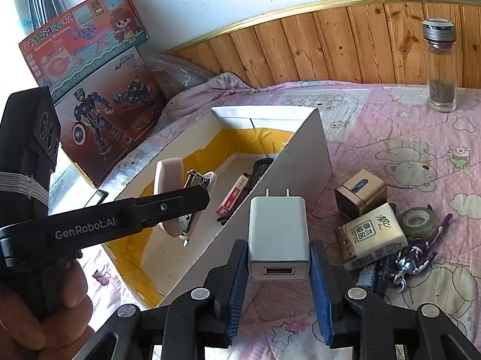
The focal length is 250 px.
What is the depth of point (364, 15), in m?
0.458
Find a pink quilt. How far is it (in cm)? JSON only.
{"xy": [479, 172], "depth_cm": 28.6}
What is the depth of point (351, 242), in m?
0.260
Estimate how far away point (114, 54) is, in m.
0.668
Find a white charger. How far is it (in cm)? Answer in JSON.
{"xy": [279, 236], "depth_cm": 11.8}
